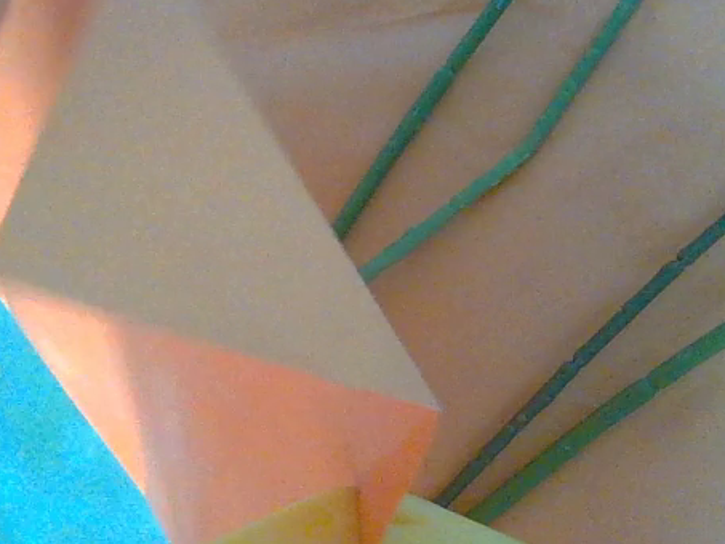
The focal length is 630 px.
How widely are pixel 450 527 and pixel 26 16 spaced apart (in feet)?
0.395

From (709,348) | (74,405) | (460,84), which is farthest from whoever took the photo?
(74,405)

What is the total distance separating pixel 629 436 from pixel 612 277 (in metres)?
0.041

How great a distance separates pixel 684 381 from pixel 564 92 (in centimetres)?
8.4

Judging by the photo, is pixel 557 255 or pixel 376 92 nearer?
pixel 557 255

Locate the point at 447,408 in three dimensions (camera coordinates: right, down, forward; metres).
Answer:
(0.024, 0.038, 0.175)

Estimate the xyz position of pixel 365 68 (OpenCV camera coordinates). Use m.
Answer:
(0.001, -0.063, 0.194)

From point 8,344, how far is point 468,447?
16.5cm

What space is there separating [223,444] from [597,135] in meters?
0.133

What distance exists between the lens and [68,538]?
203 mm

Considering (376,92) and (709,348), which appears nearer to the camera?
(709,348)

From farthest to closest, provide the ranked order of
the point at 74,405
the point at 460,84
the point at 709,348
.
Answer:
the point at 74,405 → the point at 460,84 → the point at 709,348

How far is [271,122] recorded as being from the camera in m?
0.200

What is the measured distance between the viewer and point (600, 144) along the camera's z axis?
17.2 cm

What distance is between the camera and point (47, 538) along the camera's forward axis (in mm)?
206

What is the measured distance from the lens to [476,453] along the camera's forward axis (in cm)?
17.1

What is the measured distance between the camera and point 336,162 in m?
0.192

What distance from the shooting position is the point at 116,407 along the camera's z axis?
7.67 inches

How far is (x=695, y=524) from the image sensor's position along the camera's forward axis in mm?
154

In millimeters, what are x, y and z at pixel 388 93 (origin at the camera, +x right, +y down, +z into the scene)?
(8, -54, 190)

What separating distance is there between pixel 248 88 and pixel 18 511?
0.164 metres

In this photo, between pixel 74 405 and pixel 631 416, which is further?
pixel 74 405

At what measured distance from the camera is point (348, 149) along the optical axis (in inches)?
7.56
